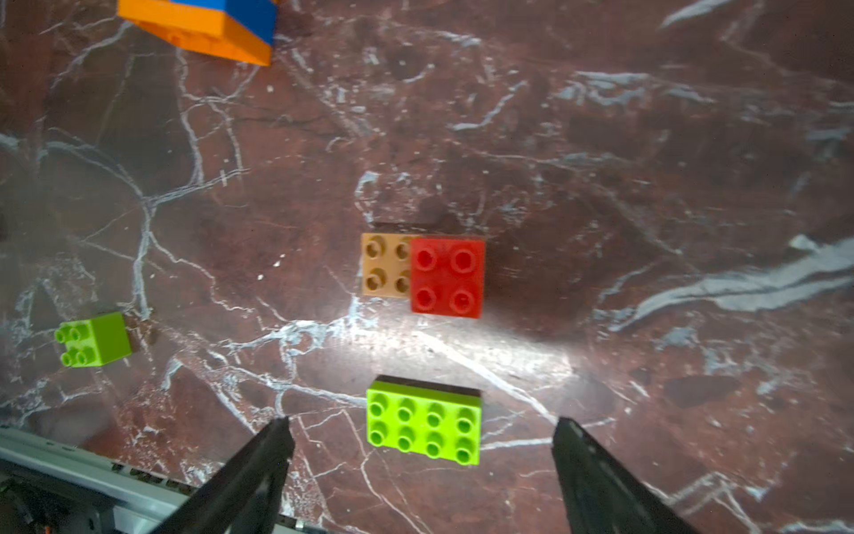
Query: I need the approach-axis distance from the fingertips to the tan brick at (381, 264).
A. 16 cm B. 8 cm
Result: B
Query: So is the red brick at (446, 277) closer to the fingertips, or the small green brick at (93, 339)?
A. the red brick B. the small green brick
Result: A
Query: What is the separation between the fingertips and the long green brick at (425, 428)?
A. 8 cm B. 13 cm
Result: A
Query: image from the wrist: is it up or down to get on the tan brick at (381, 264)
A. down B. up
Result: B
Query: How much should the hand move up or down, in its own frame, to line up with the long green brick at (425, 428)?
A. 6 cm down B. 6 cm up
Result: A
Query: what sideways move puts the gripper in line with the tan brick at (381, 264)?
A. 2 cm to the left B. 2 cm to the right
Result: A
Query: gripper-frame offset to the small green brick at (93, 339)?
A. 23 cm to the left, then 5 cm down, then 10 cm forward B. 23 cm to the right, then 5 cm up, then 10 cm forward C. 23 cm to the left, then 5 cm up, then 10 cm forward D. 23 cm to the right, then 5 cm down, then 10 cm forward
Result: A
